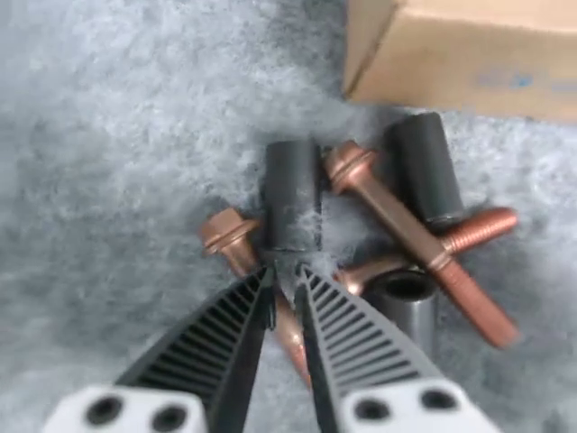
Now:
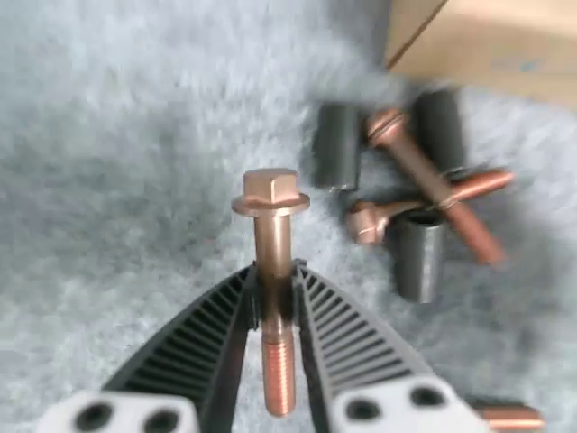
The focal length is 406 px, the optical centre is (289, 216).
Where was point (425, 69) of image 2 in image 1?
[393, 92]
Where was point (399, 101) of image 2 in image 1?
[366, 133]
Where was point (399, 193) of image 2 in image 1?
[375, 248]
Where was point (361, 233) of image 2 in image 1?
hidden
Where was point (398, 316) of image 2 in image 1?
hidden
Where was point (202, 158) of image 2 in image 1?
[122, 220]
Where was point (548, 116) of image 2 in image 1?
[556, 139]
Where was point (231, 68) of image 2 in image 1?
[155, 107]
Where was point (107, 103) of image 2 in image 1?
out of view
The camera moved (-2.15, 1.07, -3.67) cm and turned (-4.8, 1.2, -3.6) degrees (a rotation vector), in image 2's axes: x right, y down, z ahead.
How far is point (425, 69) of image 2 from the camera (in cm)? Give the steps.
In image 1: (393, 92)
Lens distortion: small
Corrected for the turn = (393, 92) rotated by (4.8, -1.2, 3.6) degrees = (396, 61)
Disparity in x = 396 − 425 = -29 px
Pixels from centre = 396 − 289 = 107 px
Depth = (focal length × move right − pixels from centre × move ahead) / disparity = (406 × (-2.15) − 107 × (-3.67)) / (-29) = (-872.9 − (-392.69)) / (-29) = -480.21 / (-29) = 16.6 cm
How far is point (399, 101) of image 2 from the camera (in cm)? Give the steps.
In image 1: (366, 133)
Lens distortion: small
Corrected for the turn = (366, 133) rotated by (4.8, -1.2, 3.6) degrees = (365, 102)
Disparity in x = 365 − 399 = -34 px
Pixels from centre = 365 − 289 = 76 px
Depth = (focal length × move right − pixels from centre × move ahead) / disparity = (406 × (-2.15) − 76 × (-3.67)) / (-34) = (-872.9 − (-278.92)) / (-34) = -593.98 / (-34) = 17.5 cm
